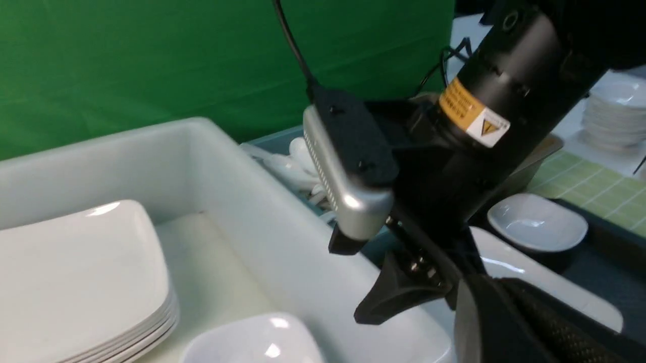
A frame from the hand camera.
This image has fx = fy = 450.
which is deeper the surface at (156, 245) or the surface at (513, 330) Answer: That's the surface at (156, 245).
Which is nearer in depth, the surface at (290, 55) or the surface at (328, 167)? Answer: The surface at (328, 167), I think.
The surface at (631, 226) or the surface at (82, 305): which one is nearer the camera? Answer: The surface at (82, 305) is closer to the camera.
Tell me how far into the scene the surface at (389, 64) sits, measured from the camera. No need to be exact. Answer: The camera is 90 cm from the surface at (389, 64).
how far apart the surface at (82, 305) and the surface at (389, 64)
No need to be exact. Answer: They're about 67 cm apart.
